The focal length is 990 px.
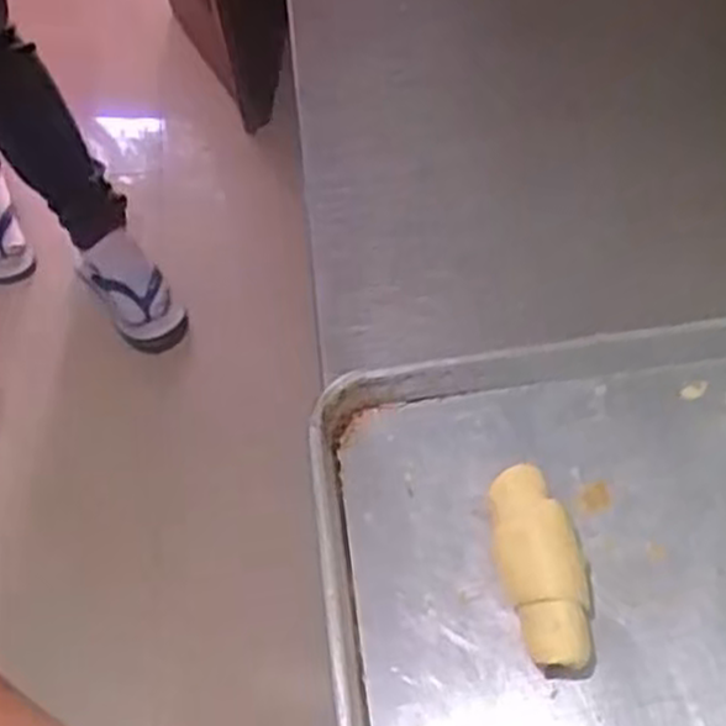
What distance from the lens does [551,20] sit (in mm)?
1085

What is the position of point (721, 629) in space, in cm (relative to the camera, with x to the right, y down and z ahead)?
(18.4, 13.7, 49.3)

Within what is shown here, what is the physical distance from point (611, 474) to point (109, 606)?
5.438ft

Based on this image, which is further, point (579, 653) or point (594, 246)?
point (594, 246)

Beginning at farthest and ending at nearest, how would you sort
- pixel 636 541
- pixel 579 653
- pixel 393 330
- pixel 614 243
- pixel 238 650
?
pixel 238 650, pixel 614 243, pixel 393 330, pixel 636 541, pixel 579 653

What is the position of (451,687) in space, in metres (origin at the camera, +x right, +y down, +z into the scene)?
(0.045, 0.165, 0.494)

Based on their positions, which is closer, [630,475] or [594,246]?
[630,475]

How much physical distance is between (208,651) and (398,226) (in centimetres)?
152.1

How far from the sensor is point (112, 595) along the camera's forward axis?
2017mm

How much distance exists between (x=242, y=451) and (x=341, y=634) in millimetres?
1541

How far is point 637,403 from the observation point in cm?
56.9

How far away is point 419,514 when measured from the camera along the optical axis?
21.34 inches

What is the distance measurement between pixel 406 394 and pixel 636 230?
0.911ft

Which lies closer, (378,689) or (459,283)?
(378,689)

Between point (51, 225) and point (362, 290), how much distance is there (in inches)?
55.51

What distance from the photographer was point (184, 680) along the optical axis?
1.97 metres

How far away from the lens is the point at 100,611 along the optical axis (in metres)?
2.00

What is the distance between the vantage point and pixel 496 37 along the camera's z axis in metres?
1.06

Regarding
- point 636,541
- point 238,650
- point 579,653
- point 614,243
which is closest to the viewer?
point 579,653

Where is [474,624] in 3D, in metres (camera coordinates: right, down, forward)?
(0.059, 0.136, 0.508)

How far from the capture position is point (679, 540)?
1.706 ft

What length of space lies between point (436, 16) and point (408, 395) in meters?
0.55

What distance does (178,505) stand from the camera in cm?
204.3
